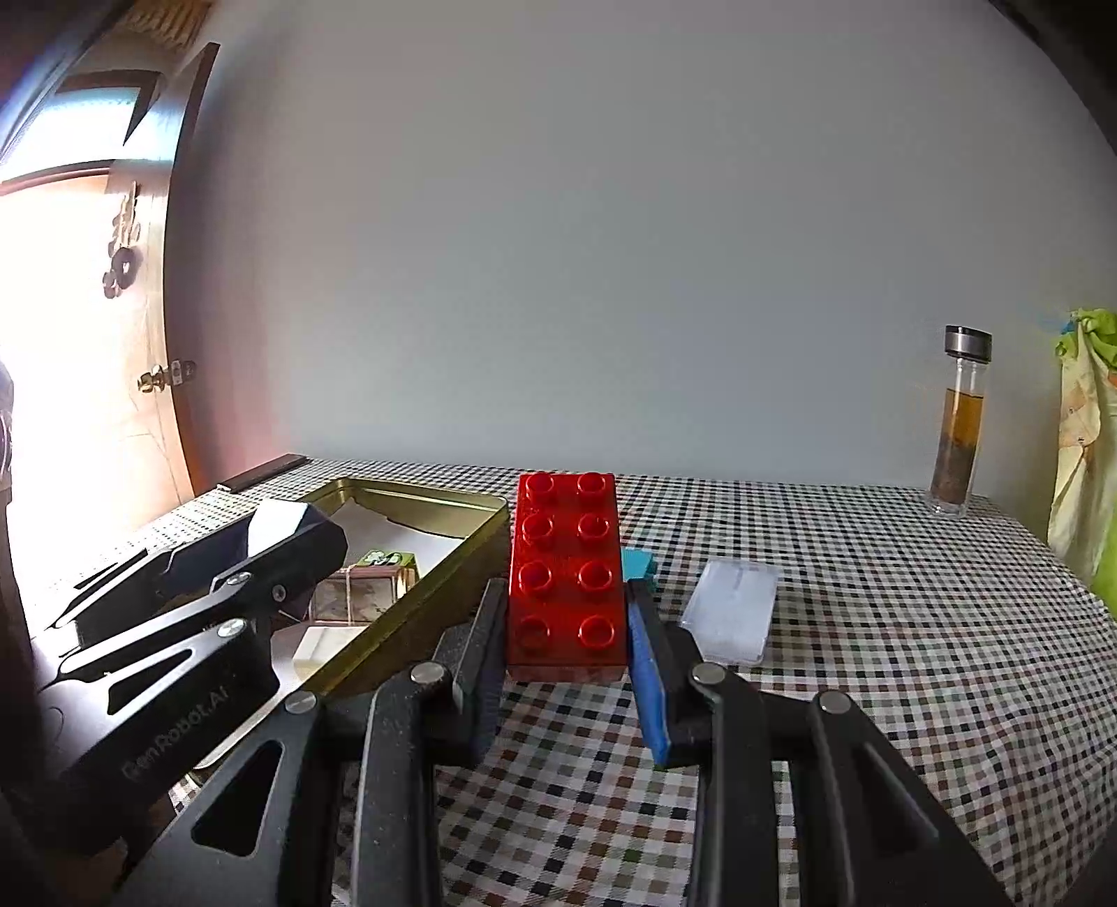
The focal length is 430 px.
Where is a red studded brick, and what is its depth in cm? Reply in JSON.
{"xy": [567, 580], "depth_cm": 11.2}
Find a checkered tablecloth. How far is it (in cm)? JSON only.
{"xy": [873, 628], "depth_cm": 21.6}
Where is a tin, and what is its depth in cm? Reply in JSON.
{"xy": [451, 564], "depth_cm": 24.6}
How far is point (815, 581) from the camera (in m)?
0.277
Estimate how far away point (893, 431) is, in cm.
40.3
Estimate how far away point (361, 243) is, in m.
0.521
